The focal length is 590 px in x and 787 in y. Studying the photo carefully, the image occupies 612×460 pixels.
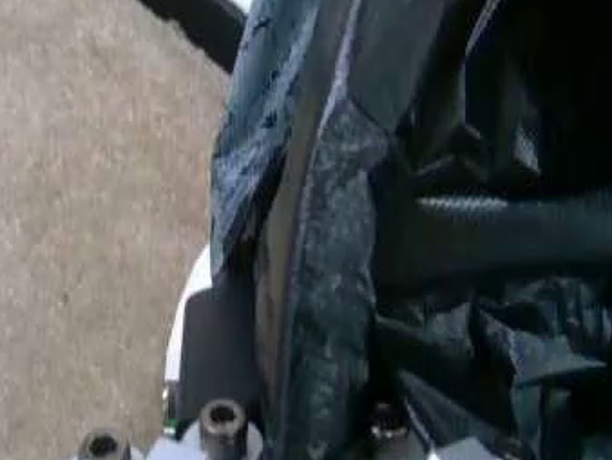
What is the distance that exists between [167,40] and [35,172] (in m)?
0.17

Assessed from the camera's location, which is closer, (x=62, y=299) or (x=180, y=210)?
(x=62, y=299)

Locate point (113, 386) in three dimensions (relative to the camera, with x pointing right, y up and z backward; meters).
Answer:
(-0.131, -0.080, -0.382)

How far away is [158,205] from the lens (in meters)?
0.46

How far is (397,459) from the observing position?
9.9 cm

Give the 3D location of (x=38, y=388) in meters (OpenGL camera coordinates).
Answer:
(-0.174, -0.077, -0.357)

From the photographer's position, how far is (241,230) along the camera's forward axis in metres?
0.12

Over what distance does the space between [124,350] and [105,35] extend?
0.745 ft

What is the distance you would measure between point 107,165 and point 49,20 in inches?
4.69

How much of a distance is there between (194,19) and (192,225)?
15.8 cm

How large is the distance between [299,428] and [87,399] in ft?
1.04

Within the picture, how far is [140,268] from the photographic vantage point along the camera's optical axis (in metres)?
0.43

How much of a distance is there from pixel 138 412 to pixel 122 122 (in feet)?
0.62

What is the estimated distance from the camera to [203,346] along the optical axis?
4.42 inches

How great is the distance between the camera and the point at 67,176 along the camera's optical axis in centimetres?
43.1

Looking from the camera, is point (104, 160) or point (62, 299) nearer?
point (62, 299)

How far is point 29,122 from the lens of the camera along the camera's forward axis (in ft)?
1.43

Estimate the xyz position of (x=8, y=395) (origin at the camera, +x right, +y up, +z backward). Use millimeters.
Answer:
(-189, -79, -345)

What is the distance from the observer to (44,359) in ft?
1.20

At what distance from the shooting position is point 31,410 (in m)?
0.35
